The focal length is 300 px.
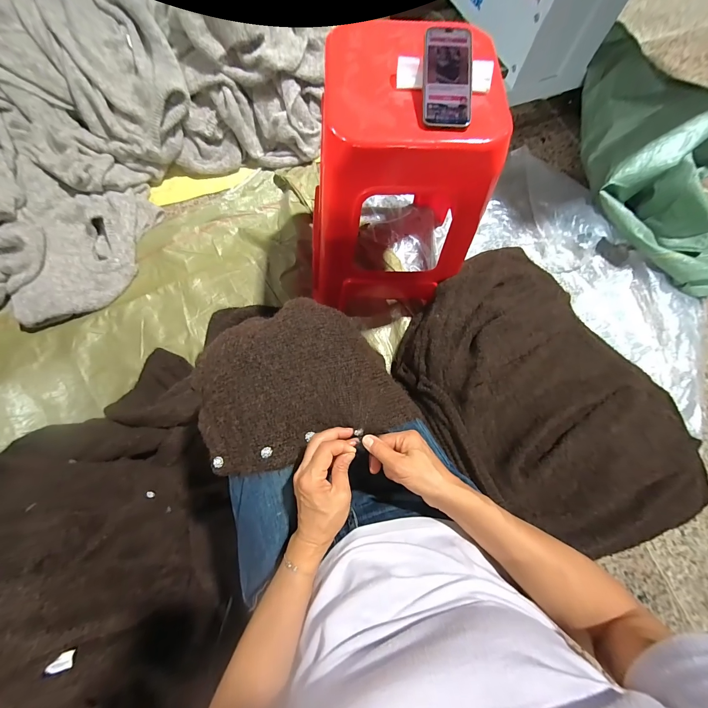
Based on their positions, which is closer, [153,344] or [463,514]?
[463,514]

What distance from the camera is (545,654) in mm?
203

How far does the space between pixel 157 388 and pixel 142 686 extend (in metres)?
0.584

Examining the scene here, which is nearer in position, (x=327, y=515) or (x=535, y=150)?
(x=327, y=515)

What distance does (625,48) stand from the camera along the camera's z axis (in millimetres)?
1049

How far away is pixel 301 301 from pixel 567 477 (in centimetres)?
72.3

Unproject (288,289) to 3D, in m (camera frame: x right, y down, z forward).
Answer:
(-0.203, -0.200, 0.941)

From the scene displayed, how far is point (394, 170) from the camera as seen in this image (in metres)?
0.515

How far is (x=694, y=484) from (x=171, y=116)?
1769 millimetres

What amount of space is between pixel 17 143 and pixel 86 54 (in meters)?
0.337

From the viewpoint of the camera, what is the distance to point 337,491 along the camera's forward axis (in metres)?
0.361

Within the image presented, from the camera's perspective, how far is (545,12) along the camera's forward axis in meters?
0.854

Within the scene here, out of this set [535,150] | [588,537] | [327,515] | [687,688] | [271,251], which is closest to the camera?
[687,688]

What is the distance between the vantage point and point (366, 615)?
288 mm

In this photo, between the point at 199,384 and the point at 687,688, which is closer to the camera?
the point at 687,688

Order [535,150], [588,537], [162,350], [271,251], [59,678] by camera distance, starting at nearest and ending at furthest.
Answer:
[59,678] < [588,537] < [162,350] < [271,251] < [535,150]

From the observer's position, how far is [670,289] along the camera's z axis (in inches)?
37.11

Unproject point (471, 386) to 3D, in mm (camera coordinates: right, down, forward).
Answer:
(283, 79, 727)

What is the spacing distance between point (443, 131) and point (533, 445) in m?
0.682

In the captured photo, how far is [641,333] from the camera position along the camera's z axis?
93.1 cm

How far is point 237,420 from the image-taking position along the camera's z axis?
0.405 metres

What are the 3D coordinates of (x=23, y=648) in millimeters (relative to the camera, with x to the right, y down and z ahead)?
(-430, 383, 392)

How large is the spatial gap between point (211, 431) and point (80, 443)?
18.61 inches
